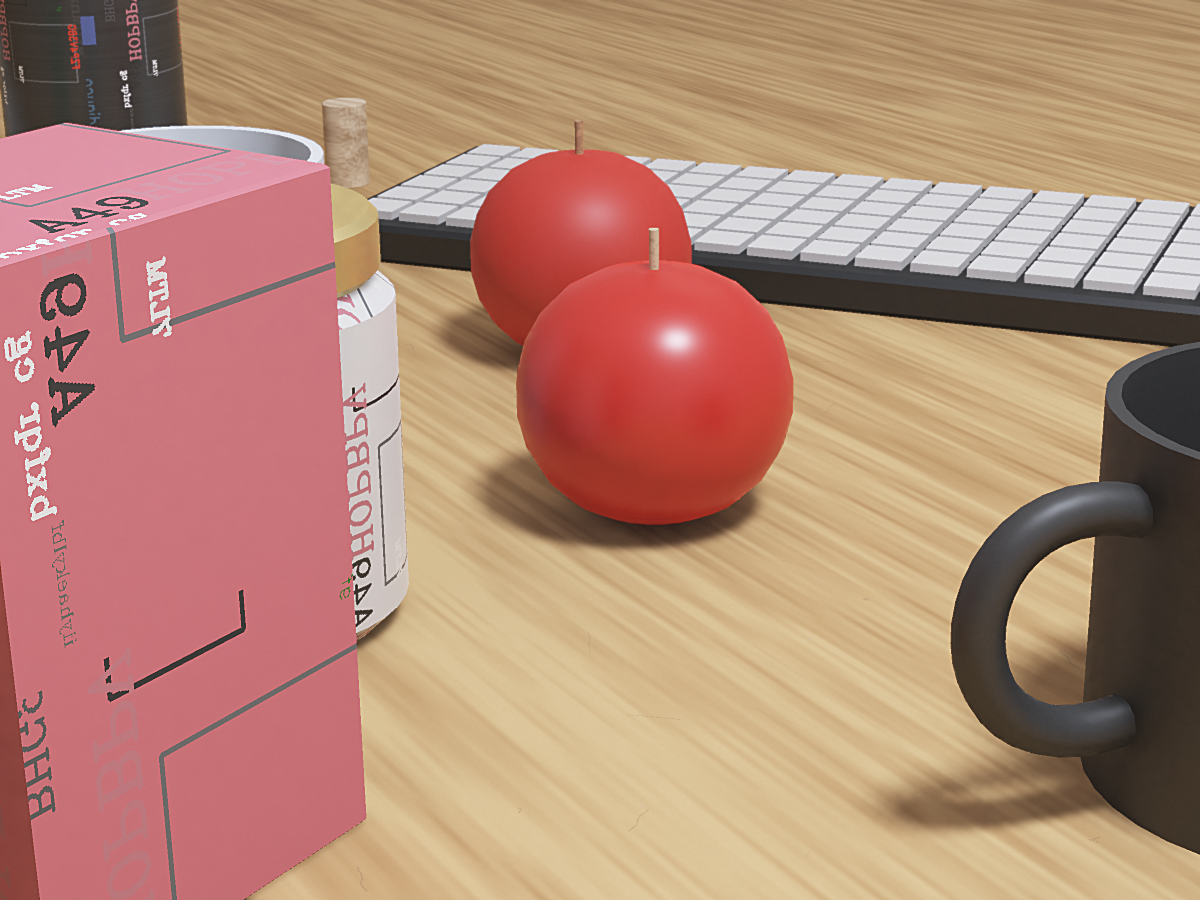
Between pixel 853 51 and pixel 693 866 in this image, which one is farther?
pixel 853 51

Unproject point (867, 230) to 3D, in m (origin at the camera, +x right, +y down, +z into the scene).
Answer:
(0.093, -0.076, 0.765)

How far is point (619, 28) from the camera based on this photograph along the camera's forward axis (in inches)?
49.11

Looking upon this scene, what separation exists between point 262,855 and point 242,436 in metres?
0.080

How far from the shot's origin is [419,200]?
817 millimetres

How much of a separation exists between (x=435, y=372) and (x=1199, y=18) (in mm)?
731

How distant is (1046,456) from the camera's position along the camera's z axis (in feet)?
1.986

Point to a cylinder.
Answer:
(346, 141)

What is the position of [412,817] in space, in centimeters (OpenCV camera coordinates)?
(-3.6, 7.1, 42.7)

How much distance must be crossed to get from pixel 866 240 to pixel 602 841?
379mm

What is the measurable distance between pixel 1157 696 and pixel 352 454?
6.97 inches

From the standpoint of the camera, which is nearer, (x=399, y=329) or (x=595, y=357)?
(x=595, y=357)

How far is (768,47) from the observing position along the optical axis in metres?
1.187

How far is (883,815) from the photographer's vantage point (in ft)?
1.395

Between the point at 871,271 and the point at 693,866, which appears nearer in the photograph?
the point at 693,866

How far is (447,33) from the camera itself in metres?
1.239

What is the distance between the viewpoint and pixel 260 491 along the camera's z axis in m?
0.381

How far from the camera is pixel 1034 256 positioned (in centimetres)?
73.9
